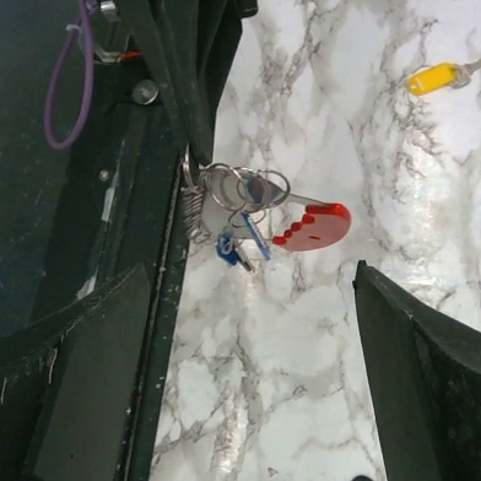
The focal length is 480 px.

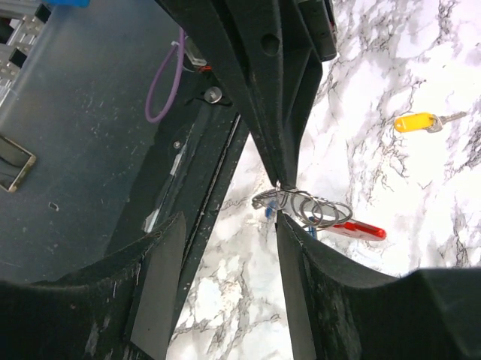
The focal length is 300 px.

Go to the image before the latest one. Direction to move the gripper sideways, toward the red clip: right.
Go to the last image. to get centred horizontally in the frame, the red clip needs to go left.
